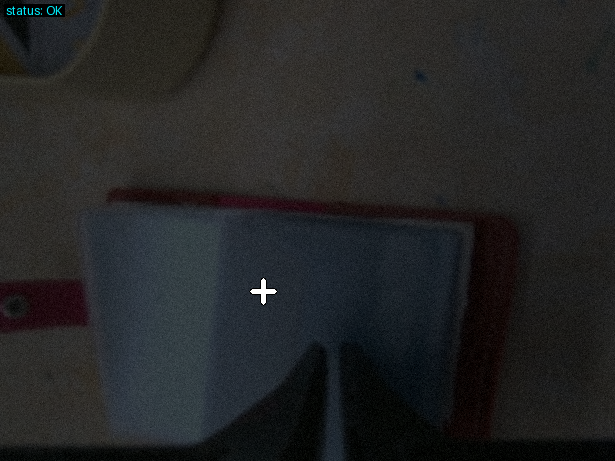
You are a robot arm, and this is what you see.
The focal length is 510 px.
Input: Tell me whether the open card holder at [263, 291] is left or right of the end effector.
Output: Hmm, left.
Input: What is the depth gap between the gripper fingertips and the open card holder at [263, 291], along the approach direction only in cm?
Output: About 2.3 cm, forward only.
